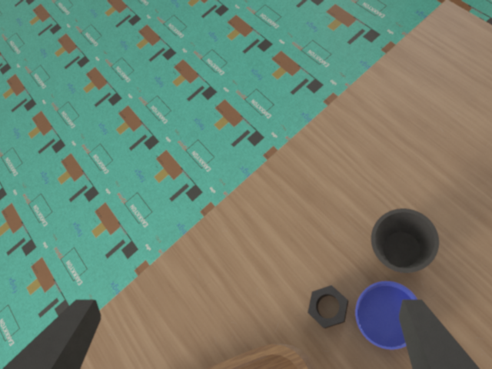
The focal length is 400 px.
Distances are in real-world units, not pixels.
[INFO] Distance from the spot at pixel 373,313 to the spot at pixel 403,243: 6.9 centimetres
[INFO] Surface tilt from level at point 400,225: 78 degrees
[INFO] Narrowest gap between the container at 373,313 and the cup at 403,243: 0.9 centimetres
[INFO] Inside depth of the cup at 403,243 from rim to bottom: 3.8 centimetres
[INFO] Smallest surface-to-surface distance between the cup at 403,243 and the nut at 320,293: 4.4 centimetres
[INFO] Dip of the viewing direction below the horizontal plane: 63 degrees
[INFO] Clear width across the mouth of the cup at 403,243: 4.7 centimetres
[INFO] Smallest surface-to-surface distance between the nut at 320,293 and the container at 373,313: 0.8 centimetres
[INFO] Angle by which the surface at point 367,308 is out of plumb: 90 degrees
